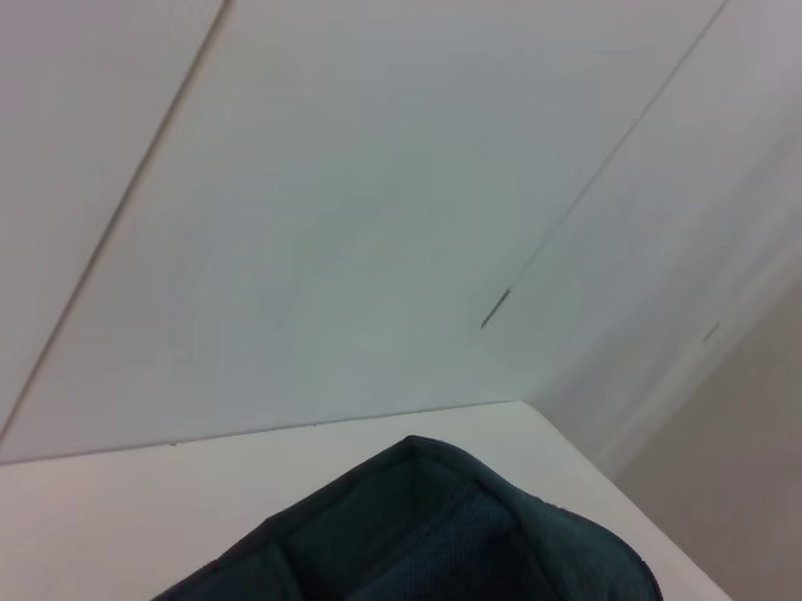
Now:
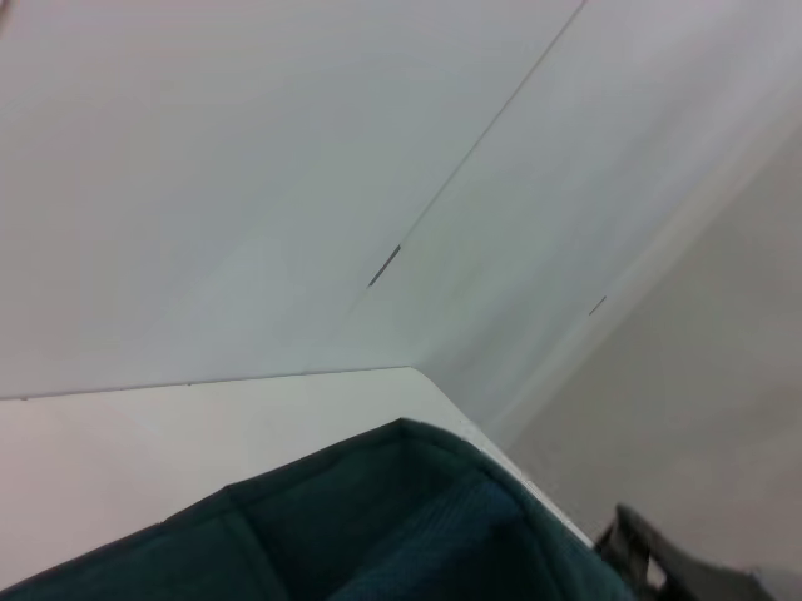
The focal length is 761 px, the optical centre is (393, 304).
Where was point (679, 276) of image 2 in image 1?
[800, 298]
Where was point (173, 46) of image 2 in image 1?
[310, 125]
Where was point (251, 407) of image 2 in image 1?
[371, 446]
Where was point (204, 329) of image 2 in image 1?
[329, 374]
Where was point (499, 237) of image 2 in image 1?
[610, 271]
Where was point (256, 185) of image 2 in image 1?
[379, 240]
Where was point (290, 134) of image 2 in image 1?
[410, 191]
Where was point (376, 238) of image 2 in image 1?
[489, 280]
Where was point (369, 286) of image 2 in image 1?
[481, 325]
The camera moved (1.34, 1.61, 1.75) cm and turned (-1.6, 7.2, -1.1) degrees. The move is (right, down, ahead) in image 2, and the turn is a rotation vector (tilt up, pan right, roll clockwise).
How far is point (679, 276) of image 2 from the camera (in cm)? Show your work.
In image 1: (800, 298)
Lens distortion: small
Without the rotation = (800, 298) rotated by (1.6, -7.2, 1.1) degrees = (685, 284)
Shift in y = 284 - 276 = 8 px, too small to triangulate
Depth by eye: about 166.0 cm
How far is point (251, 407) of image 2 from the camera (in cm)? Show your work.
In image 1: (371, 446)
Lens distortion: small
Without the rotation = (371, 446) rotated by (1.6, -7.2, 1.1) degrees = (272, 424)
Shift in x = 272 - 251 = 21 px
Pixels from centre = 272 - 393 = -121 px
Depth = (focal length * move right - pixels from centre * move ahead) / shift = (761 * 1.34 - (-121) * 1.75) / 21 = (1019.74 - (-211.75)) / 21 = 1231.49 / 21 = 58.6 cm
